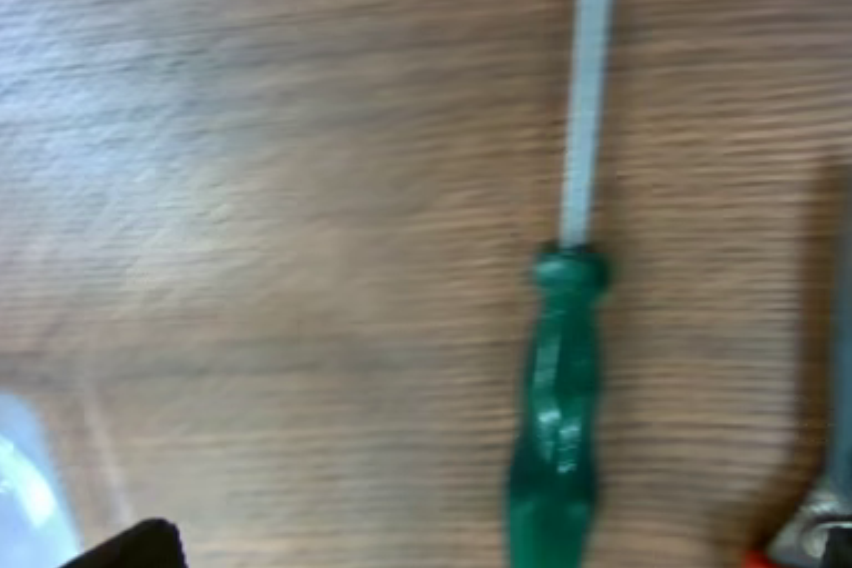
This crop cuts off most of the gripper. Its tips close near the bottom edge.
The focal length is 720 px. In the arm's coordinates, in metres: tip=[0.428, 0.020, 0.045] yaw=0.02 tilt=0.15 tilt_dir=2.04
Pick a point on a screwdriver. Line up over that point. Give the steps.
Screwdriver: at (551, 482)
Spot straight below the gripper: (519, 415)
Offset right in the image ≈ 0.006 m
Offset up in the image ≈ -0.013 m
Image right, in the arm's axes = (cos(yaw), sin(yaw)) = (cos(0.02), sin(0.02)) = (1.000, 0.020)
Image up, in the arm's axes = (-sin(yaw), cos(yaw)) = (-0.020, 1.000)
Move = offset right · image right + offset up · image up = 0.006 · (1.000, 0.020) + (-0.013) · (-0.020, 1.000) = (0.006, -0.013) m
New position = tip + move = (0.428, 0.020) + (0.006, -0.013) = (0.434, 0.007) m
Length of the move = √(0.006² + (-0.013)²) = 0.014 m
Lined up before the move (within 0.02 m)? 0.014 < 0.02, so yes
